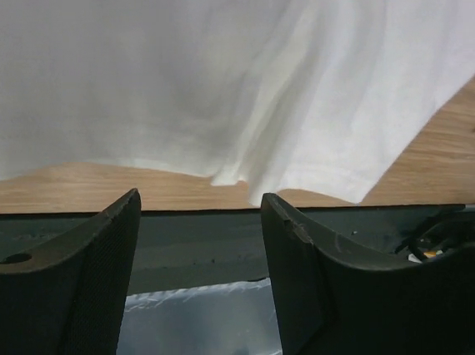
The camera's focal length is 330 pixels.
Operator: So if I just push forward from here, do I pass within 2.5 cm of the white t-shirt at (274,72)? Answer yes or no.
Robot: no
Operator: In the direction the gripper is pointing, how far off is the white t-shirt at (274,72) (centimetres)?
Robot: roughly 3.8 cm
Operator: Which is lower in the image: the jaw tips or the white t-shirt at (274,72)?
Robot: the jaw tips
